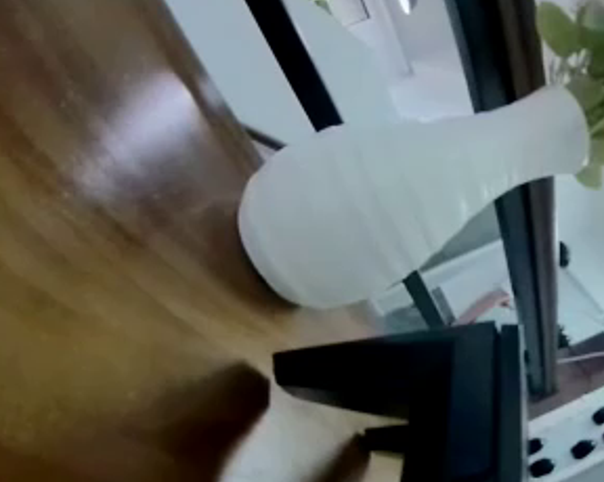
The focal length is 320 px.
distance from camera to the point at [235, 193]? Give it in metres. 0.242 metres
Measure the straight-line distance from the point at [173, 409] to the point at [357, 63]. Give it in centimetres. 188.0 centimetres
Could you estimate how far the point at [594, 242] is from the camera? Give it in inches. 120.1 inches
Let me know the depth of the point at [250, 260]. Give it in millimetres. 216 millimetres
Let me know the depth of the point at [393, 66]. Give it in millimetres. 5392 millimetres
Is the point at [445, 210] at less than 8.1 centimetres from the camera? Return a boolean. false
